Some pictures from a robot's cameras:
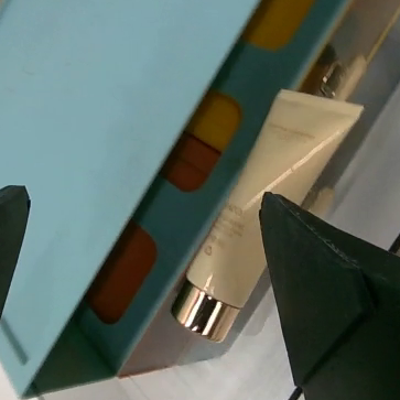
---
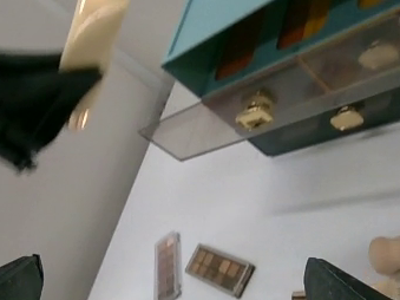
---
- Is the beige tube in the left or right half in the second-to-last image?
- Right.
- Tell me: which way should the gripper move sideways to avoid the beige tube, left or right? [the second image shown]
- Right.
